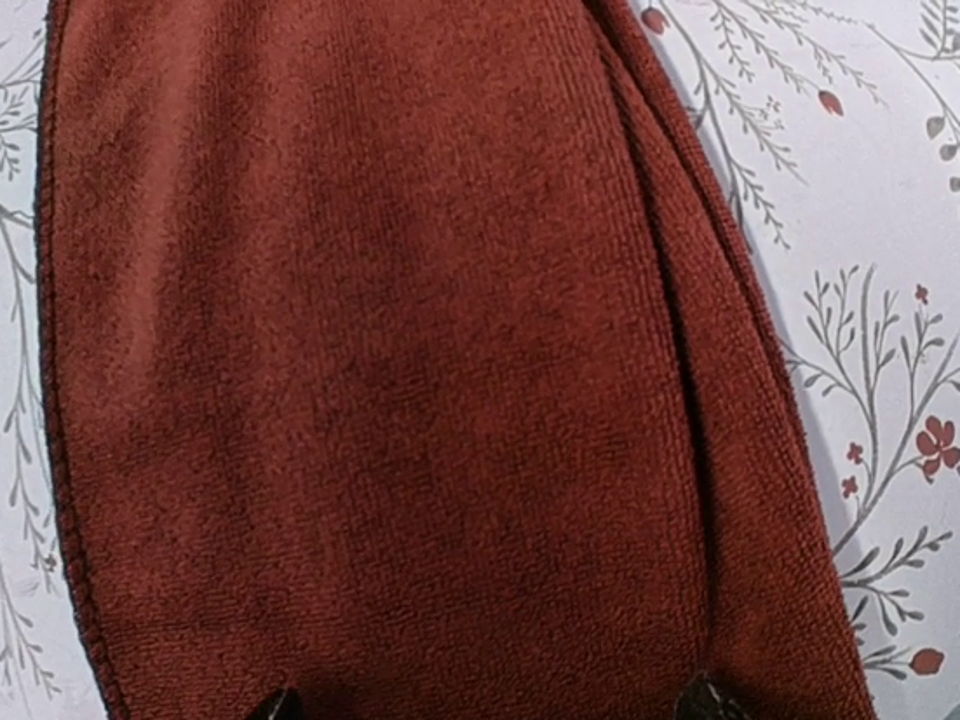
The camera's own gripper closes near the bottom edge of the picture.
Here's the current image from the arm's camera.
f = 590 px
[request] sideways offset the dark red towel at x=429, y=445 vs gripper
[reply] left: 0.010 m
[request] How far is the dark red towel at x=429, y=445 in front of your fingers, counting only the direction they point?
[reply] 0.022 m
[request] What vertical offset, in the gripper frame, lies between the dark red towel at x=429, y=445 and the gripper's approach axis?
[reply] up: 0.042 m
